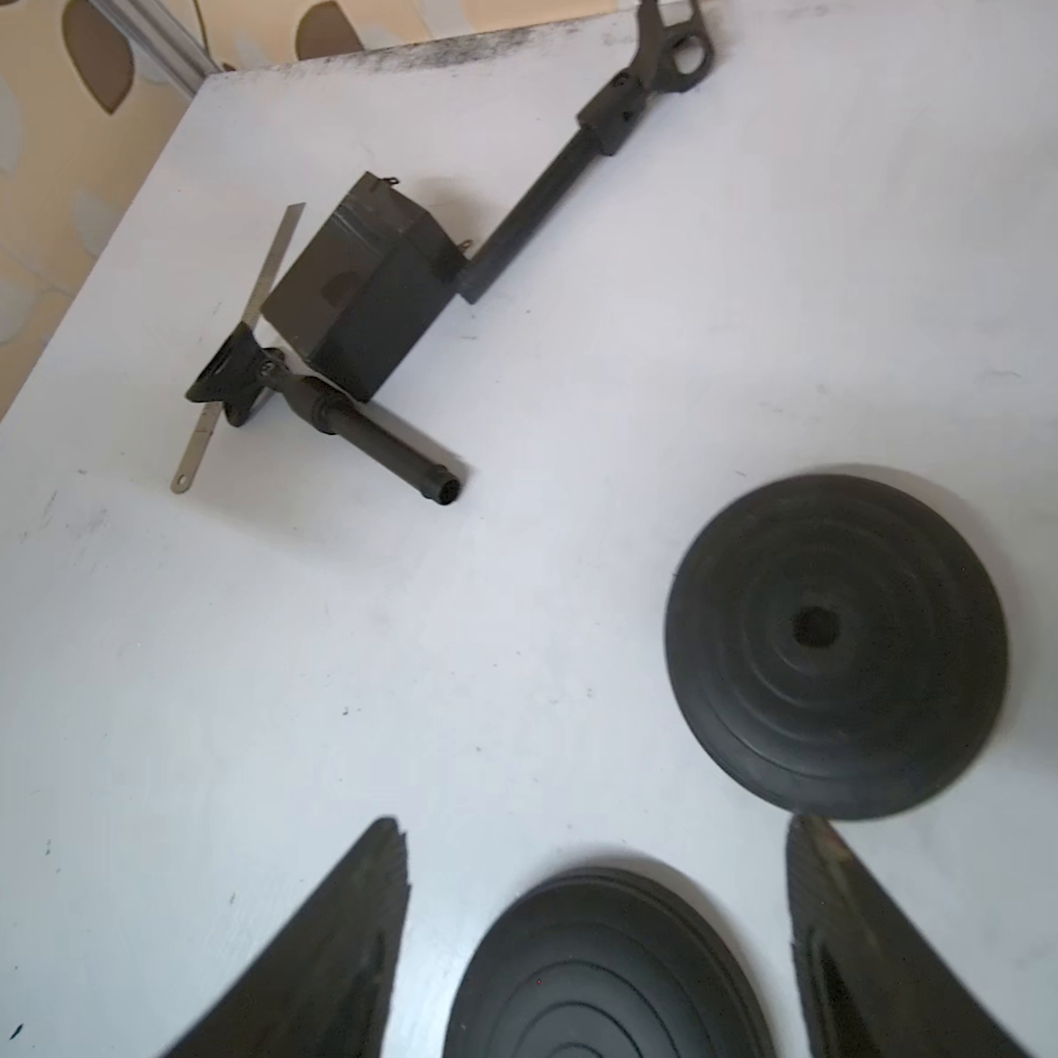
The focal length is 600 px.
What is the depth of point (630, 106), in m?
0.334
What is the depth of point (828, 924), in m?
0.072
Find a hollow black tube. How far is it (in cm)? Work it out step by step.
Pixel: (496, 253)
Edges: (461, 295), (594, 136)
Size in the image = √((594 − 461)² + (295 − 136)²) = 207 px
Physical size ≈ 11.0 cm
Depth = focal length × physical size ÷ size in the image = 600 × 11.0 ÷ 207 = 31.9 cm
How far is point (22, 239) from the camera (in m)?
0.565
